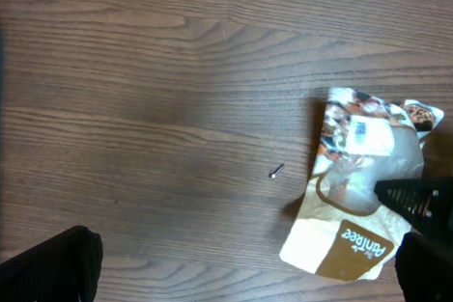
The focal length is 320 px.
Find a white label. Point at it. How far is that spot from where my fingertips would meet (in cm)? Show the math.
Where the fingertips would meet: at (244, 245), depth ≈ 9.5 cm
White label: at (371, 135), depth ≈ 32.2 cm
Ahead = object depth − fingertip depth = 32.2 − 9.5 = 22.7 cm
Right of the fingertips ≈ 12.9 cm
Down from the fingertips ≈ -3.3 cm
Distance = √(ahead² + right² + down²) = √(22.7² + 12.9² + (-3.3)²) = 26.3 cm
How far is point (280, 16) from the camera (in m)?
0.360
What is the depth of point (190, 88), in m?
0.360
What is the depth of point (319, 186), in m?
0.341
